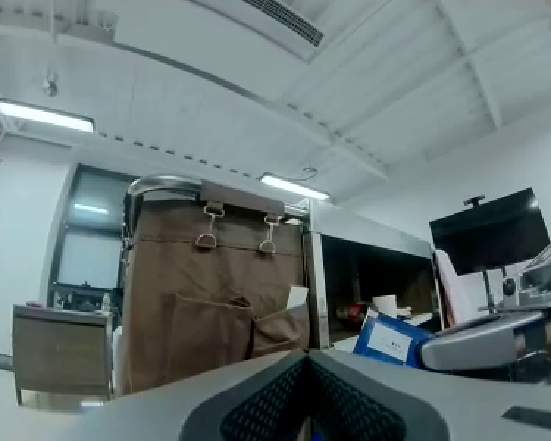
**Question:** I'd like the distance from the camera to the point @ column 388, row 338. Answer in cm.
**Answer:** 15 centimetres.

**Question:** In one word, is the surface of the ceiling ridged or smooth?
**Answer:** Ridged

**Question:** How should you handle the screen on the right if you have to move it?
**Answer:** Hold its edges, gently.

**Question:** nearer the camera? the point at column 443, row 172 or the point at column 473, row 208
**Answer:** The point at column 473, row 208.

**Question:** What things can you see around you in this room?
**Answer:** I can see a brown fabric bag with pockets on a metal frame, a black screen, a chair, a blue item with a white label, and ceiling lights.

